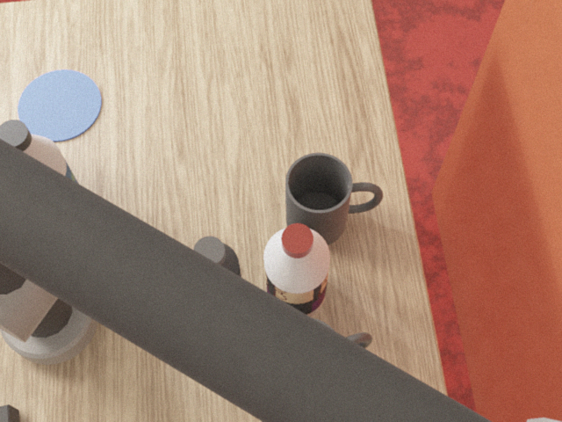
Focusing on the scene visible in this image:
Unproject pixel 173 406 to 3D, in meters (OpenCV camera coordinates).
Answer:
(-0.113, 0.205, 0.804)

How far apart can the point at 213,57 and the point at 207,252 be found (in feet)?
1.142

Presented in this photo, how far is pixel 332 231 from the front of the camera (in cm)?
84.4

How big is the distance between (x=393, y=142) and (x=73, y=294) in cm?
60.3

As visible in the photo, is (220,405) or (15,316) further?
(220,405)

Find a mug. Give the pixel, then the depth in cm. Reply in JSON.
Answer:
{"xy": [324, 192], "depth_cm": 89.5}

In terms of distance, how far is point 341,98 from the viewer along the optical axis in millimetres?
957

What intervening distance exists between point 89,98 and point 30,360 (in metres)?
0.333

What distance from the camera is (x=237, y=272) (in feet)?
2.507

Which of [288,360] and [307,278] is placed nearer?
[288,360]

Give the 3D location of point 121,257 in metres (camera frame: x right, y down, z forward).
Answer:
(-0.080, 0.023, 0.387)

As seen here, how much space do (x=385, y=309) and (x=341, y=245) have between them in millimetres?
89

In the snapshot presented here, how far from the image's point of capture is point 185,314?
0.378 meters

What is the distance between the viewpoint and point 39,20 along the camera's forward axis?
1.012 metres

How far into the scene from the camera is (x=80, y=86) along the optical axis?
96.4cm

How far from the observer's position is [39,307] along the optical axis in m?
0.713

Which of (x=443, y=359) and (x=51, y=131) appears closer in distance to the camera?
(x=51, y=131)

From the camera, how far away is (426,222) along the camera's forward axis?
1.724 metres
